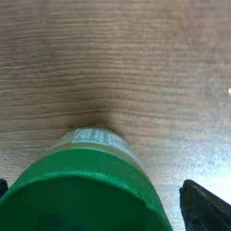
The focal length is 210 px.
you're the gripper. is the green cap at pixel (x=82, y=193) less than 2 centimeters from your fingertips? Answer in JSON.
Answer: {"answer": false}
